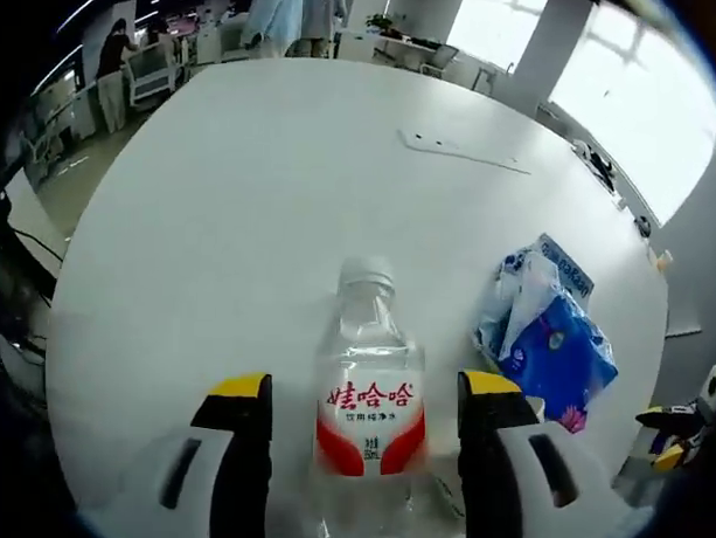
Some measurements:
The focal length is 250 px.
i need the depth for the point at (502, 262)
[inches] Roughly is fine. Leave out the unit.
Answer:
8
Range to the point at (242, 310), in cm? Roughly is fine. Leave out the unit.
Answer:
15
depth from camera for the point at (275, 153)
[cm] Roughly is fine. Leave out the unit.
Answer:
25
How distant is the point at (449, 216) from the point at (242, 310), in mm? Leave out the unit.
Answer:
213
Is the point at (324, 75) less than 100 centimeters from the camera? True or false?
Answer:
true
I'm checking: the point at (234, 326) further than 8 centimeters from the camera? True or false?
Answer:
true
